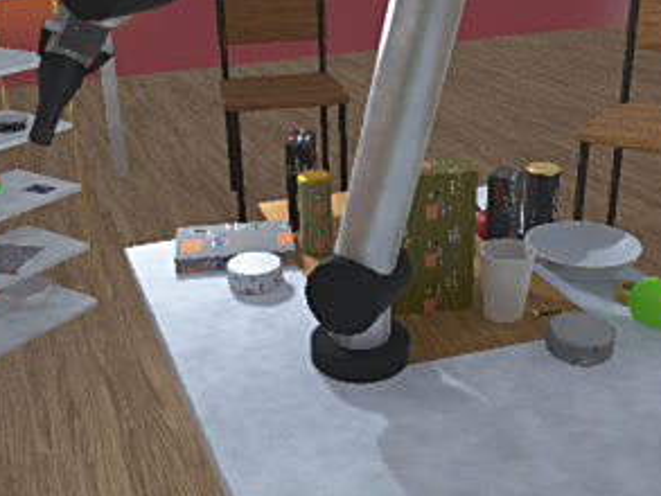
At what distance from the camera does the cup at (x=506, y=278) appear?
112 cm
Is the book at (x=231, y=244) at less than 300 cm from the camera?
yes
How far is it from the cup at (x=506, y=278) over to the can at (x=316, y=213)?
35 cm
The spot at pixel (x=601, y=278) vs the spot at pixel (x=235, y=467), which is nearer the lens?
the spot at pixel (x=235, y=467)
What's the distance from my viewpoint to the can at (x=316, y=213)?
133 cm
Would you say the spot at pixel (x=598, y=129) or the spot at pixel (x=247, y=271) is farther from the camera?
the spot at pixel (x=598, y=129)
